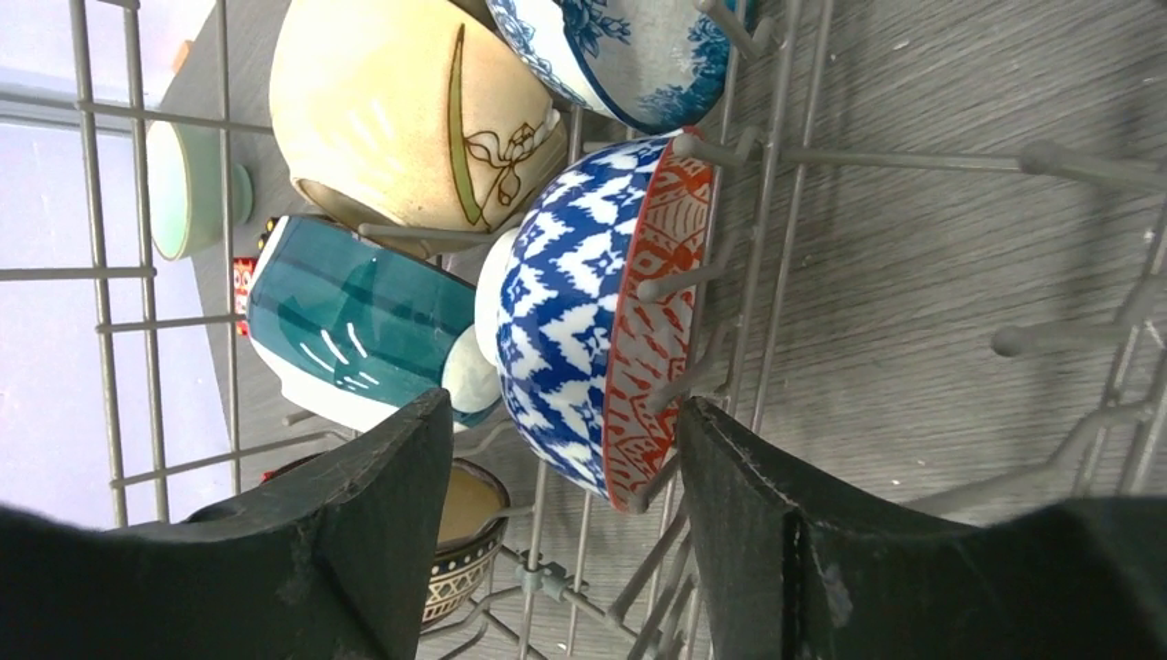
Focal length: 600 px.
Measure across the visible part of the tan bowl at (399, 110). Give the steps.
Real span: about 10.5 cm
Edges: (270, 116), (559, 116)
Span in pixels = 559 - 270 = 289 px
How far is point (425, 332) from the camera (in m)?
0.20
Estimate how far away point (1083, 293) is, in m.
0.17
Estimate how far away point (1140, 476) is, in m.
0.14
